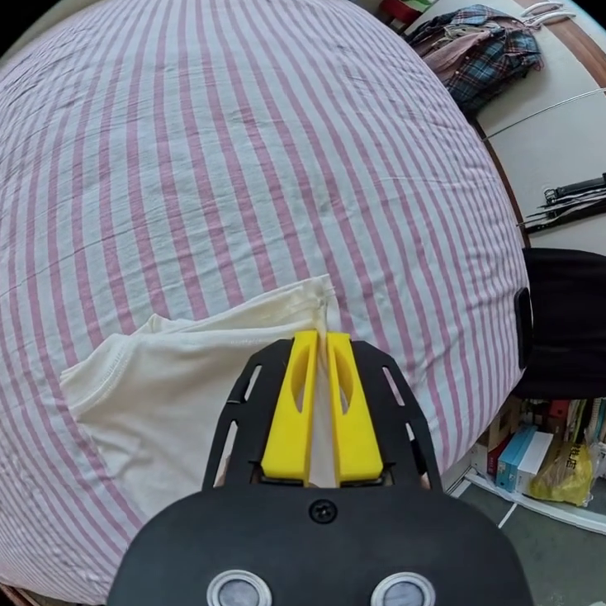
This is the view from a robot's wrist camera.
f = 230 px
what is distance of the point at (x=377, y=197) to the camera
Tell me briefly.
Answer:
The camera sees the point at (x=377, y=197) at a depth of 507 mm.
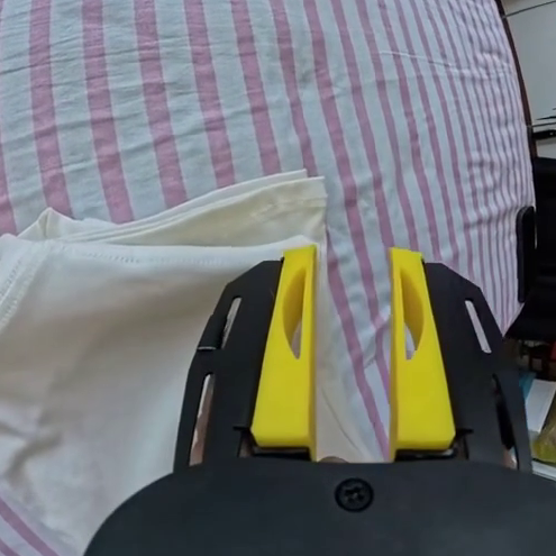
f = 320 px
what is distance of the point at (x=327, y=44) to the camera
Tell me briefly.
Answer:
The camera sees the point at (x=327, y=44) at a depth of 410 mm.
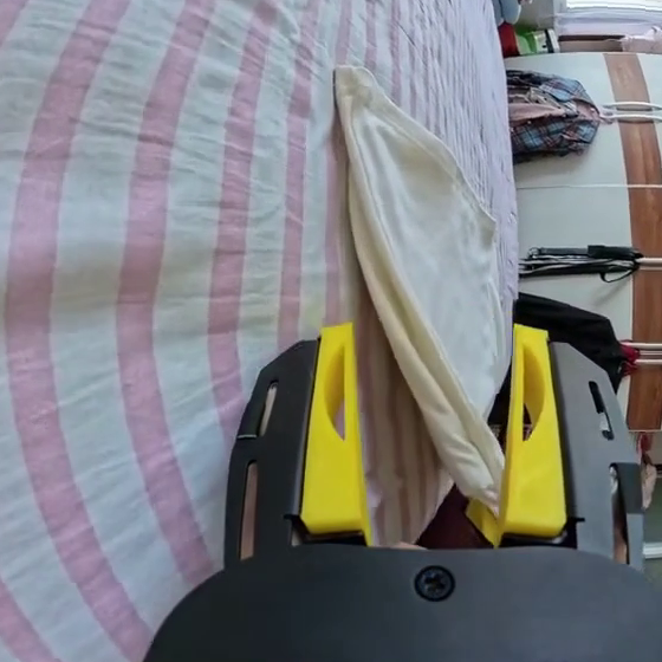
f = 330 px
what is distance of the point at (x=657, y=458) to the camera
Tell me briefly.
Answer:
The camera sees the point at (x=657, y=458) at a depth of 2638 mm.
